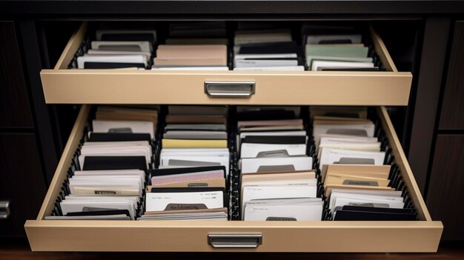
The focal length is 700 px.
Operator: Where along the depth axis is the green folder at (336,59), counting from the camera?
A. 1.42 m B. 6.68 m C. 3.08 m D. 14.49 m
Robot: A.
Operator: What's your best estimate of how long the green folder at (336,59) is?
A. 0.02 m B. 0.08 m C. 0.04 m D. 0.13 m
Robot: D.
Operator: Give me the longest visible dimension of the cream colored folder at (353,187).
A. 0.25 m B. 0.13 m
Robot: B.
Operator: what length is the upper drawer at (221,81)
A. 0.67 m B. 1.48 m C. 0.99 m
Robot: A.
